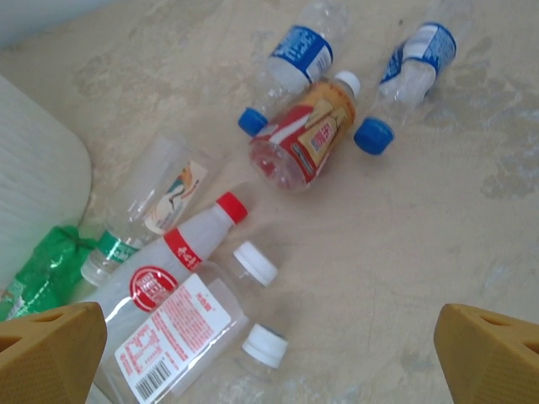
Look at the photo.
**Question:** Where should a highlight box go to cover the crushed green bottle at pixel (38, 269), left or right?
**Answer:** left

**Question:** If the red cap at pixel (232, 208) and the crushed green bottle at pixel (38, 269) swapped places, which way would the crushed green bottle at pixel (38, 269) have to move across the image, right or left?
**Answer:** right

